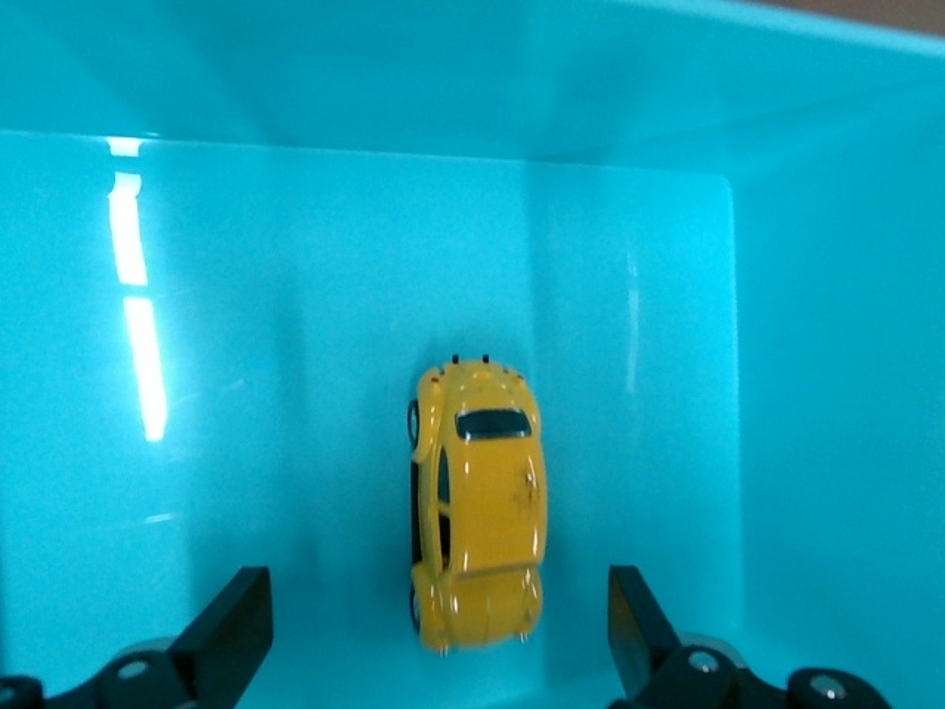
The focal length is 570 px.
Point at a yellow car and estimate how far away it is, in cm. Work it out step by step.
Position in the image: (474, 421)
Edges: (476, 360), (480, 644)
Span in the image = √((480 - 476)² + (644 - 360)²) = 284 px
Actual span ≈ 8.7 cm
Distance from the camera = focal length · actual span / span in the image = 570 · 8.7 / 284 = 17.5 cm
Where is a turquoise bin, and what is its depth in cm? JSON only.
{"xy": [671, 206], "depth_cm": 23.7}
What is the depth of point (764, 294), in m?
0.238
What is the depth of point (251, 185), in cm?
18.1
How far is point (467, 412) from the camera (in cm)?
17.0
